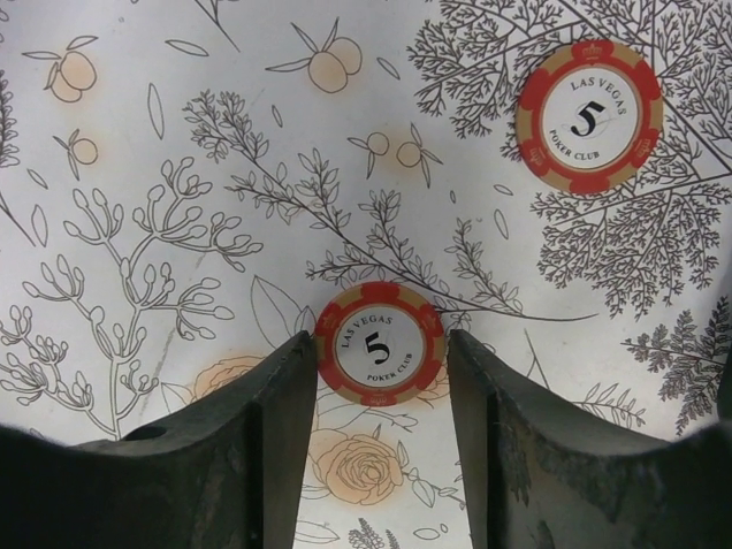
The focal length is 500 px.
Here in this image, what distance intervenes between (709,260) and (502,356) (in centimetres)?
6.8

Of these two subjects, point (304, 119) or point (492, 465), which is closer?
point (492, 465)

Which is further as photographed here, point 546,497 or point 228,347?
point 228,347

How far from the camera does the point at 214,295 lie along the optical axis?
148 millimetres

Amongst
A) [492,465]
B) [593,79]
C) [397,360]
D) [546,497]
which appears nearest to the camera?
[546,497]

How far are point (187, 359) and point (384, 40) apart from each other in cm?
10.8

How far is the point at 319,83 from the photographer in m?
0.133

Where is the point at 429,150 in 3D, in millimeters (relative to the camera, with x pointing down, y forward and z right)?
(-34, 137, 18)

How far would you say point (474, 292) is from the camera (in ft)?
0.483

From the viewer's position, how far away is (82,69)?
13.3 centimetres

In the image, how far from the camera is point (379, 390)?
0.508ft

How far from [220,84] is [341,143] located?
0.035 meters

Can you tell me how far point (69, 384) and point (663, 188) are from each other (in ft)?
0.616

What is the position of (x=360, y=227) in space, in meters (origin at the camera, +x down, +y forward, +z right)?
(-0.013, 0.143, -0.001)

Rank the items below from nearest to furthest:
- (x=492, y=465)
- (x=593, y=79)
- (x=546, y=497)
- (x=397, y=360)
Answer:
(x=546, y=497) → (x=492, y=465) → (x=593, y=79) → (x=397, y=360)

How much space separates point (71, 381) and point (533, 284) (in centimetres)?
14.4

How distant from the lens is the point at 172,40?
0.430 ft

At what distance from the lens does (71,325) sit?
151 mm

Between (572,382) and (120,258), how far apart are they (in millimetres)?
142

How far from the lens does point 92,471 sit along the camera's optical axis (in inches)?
1.68

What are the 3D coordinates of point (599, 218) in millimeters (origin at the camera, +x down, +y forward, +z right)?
(-16, 141, 68)

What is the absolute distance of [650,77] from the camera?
129 millimetres
